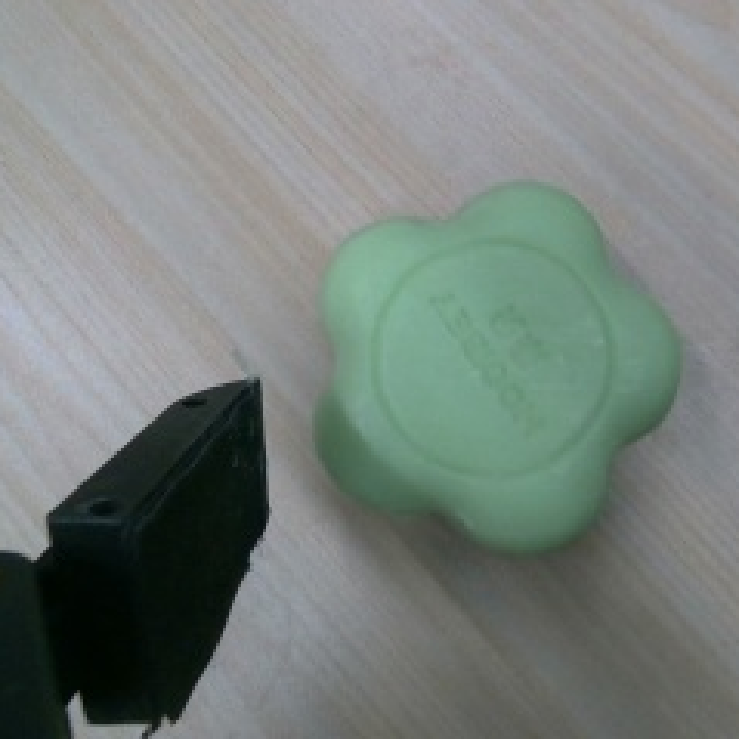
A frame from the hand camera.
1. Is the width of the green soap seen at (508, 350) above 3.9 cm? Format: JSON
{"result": true}
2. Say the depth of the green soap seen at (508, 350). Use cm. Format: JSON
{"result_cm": 11}
